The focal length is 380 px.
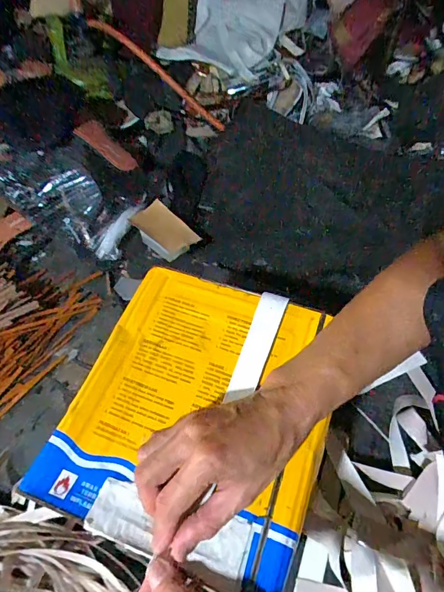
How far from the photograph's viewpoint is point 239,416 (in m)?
0.286

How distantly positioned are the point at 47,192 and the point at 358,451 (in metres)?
0.786

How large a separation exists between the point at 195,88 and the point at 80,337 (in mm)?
822

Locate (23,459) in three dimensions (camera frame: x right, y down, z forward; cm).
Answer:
(-29.9, 24.6, 56.9)

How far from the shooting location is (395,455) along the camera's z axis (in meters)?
0.516

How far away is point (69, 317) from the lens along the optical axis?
733 mm

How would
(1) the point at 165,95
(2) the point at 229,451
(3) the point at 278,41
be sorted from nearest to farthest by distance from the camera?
1. (2) the point at 229,451
2. (1) the point at 165,95
3. (3) the point at 278,41

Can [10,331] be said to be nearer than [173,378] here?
No

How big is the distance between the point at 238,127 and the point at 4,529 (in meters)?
0.971

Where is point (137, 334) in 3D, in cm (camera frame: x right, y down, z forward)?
(-8.9, 4.1, 39.8)

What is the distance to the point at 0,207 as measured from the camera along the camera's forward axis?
833 millimetres

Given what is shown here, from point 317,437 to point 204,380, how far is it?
117 mm

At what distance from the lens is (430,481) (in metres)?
0.462

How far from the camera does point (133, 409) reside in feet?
1.174

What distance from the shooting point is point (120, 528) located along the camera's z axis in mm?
294

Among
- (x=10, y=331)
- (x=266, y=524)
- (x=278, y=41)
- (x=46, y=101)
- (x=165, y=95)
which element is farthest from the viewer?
(x=278, y=41)

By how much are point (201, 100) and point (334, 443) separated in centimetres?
93.2

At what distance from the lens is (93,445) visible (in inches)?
13.25

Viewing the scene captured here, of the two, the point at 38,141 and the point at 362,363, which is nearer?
the point at 362,363

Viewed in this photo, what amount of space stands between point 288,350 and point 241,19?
121.9cm

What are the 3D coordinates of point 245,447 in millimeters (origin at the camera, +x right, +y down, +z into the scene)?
(16, 108, 268)

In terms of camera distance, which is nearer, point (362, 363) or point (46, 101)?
point (362, 363)

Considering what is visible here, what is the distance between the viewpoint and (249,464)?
266mm
